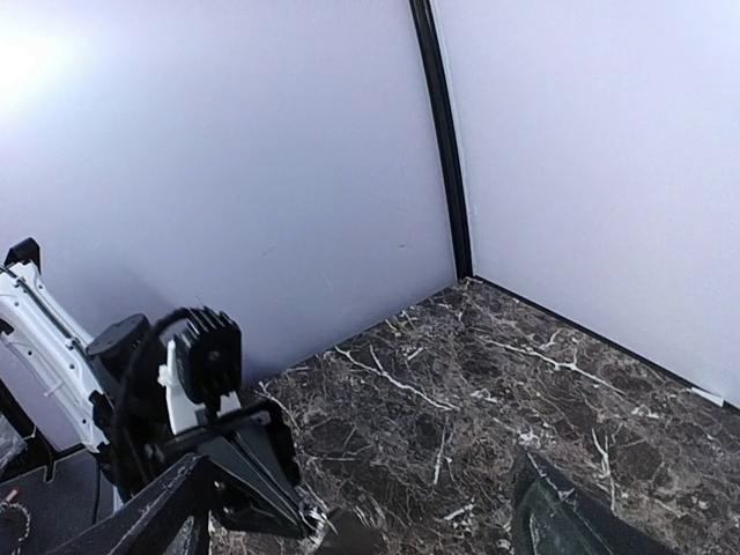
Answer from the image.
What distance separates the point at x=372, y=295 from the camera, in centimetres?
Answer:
around 84.3 centimetres
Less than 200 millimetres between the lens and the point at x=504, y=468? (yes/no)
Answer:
no
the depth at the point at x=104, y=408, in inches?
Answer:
around 11.6 inches
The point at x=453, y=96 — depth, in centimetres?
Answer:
around 74.3 centimetres
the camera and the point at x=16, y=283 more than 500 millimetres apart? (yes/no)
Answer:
no
